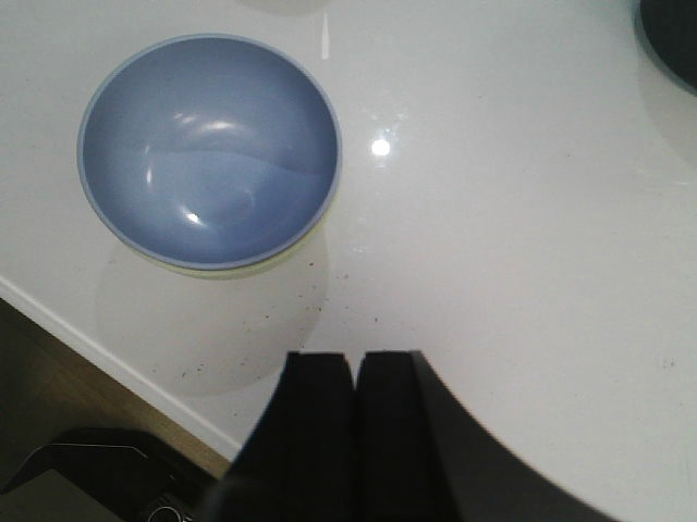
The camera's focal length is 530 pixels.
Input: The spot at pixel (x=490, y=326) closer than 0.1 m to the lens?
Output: No.
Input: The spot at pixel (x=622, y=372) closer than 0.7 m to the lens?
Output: Yes.
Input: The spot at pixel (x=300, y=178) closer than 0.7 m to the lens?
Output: Yes.
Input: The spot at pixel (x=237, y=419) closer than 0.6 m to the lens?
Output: Yes.
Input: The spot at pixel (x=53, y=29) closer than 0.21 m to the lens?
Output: No.
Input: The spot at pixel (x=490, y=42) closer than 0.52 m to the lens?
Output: Yes.
